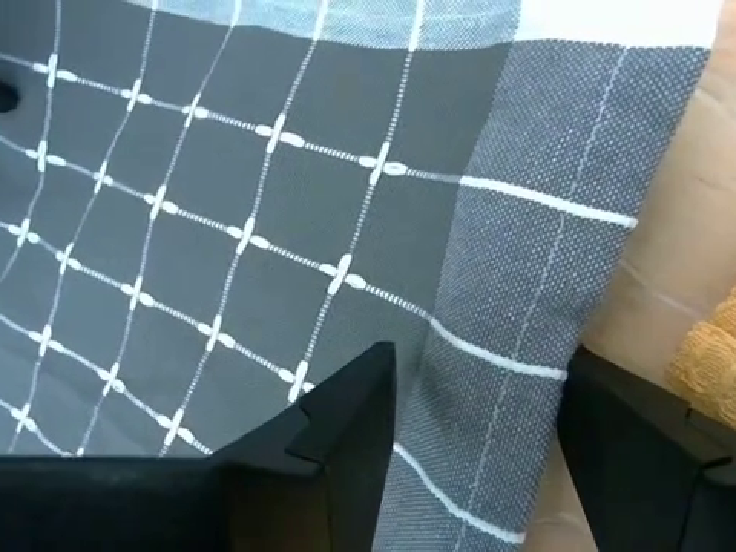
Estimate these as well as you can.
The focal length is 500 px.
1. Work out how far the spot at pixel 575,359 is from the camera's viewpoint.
~3.6 inches
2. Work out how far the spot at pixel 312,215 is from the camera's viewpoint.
~5.7 inches
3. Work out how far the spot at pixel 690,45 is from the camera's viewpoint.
~3.0 inches
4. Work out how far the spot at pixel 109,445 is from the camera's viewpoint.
~6.6 inches
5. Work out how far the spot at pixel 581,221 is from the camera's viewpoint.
~3.4 inches
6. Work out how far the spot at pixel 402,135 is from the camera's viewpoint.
~5.2 inches
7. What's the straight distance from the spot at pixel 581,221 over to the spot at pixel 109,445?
~6.4 inches
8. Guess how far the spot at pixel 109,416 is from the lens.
~6.7 inches
